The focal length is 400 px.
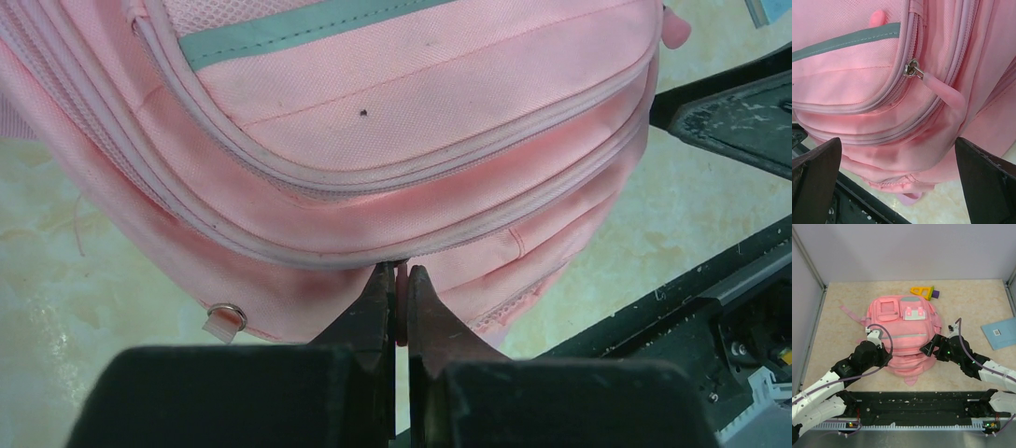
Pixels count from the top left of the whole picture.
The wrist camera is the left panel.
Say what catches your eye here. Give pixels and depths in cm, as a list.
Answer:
- bag (401, 121): 13.2 cm

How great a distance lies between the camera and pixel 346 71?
12.4 centimetres

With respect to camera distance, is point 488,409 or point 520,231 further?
point 520,231

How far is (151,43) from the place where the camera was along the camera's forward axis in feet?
0.343

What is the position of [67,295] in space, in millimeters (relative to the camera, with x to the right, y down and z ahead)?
(-171, 37, 204)

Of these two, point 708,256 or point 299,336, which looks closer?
point 299,336

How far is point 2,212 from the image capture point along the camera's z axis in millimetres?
195

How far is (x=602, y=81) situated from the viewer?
0.553 ft

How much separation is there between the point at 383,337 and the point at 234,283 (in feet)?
0.264

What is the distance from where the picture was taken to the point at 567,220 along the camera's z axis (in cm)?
18.5

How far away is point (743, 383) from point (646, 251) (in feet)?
0.584

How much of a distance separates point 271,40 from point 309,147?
31 mm

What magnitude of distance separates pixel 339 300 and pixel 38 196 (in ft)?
0.565

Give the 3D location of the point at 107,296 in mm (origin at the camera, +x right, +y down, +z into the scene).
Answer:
(-155, 38, 210)

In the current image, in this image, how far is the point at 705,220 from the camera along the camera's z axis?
39.0 centimetres

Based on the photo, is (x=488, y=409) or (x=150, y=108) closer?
(x=488, y=409)

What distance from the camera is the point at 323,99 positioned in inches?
4.80

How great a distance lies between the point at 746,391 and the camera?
0.394 metres
